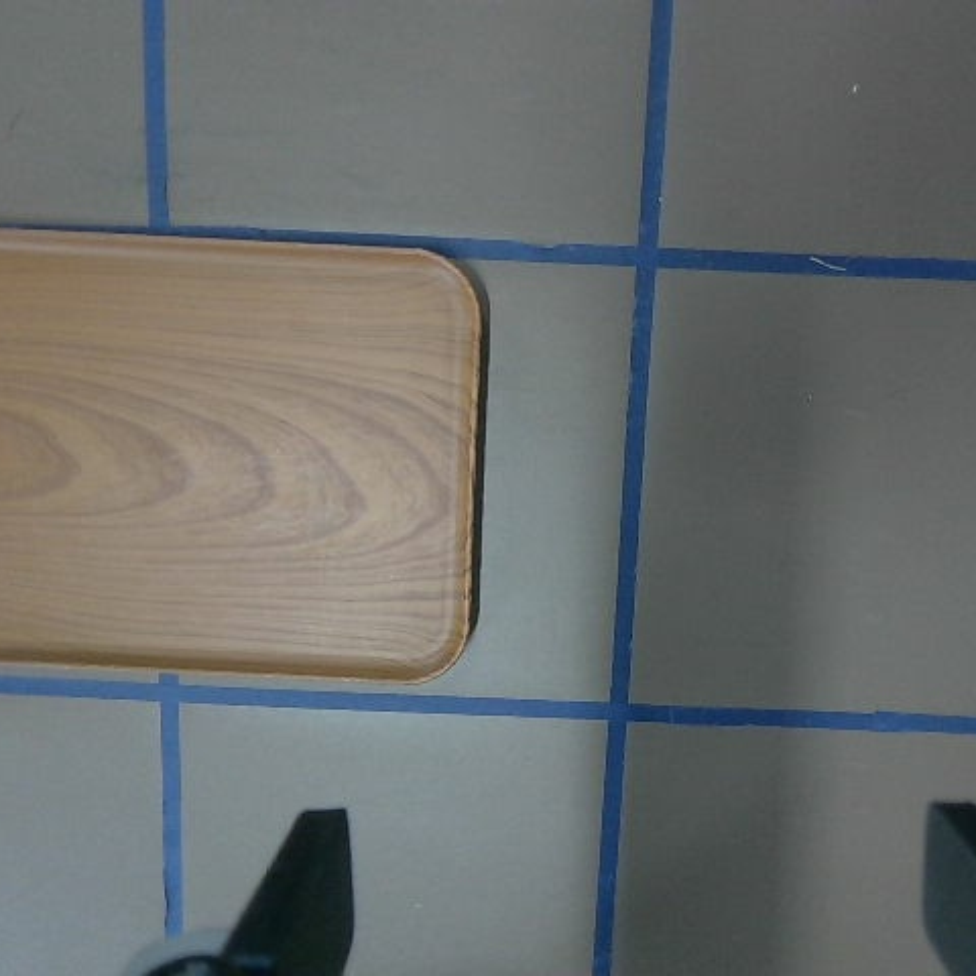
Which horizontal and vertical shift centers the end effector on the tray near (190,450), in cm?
left by 20.6, up by 4.1
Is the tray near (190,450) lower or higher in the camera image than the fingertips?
higher
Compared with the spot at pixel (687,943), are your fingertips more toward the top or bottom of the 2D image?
top
